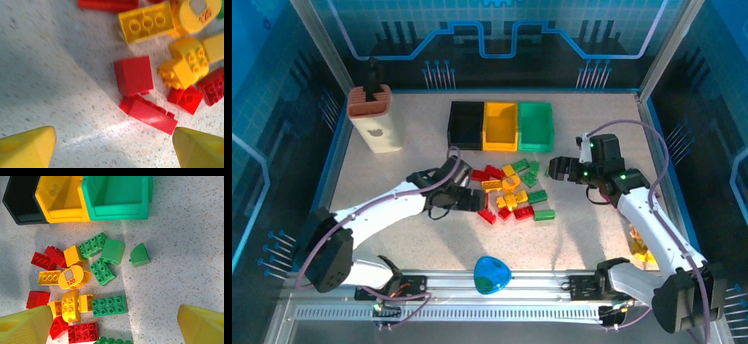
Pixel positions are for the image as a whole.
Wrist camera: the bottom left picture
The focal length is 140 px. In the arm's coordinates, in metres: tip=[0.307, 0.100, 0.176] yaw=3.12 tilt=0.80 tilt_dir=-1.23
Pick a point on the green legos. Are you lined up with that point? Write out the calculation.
Green legos: at (101, 271)
Where the gripper would land if lowered straight down: (146, 304)
Gap right in the image ≈ -0.079 m
Gap up in the image ≈ 0.063 m
Image right, in the arm's axes = (cos(yaw), sin(yaw)) = (cos(3.12), sin(3.12)) = (-1.000, 0.022)
Image up, in the arm's axes = (-sin(yaw), cos(yaw)) = (-0.022, -1.000)
Move = gap right · image right + gap up · image up = -0.079 · (-1.000, 0.022) + 0.063 · (-0.022, -1.000) = (0.078, -0.065) m
New position = tip + move = (0.307, 0.100) + (0.078, -0.065) = (0.385, 0.035) m
Length of the move = √(0.078² + (-0.065)²) = 0.102 m
Lined up (within 0.02 m)? 0.102 ≥ 0.02, so no
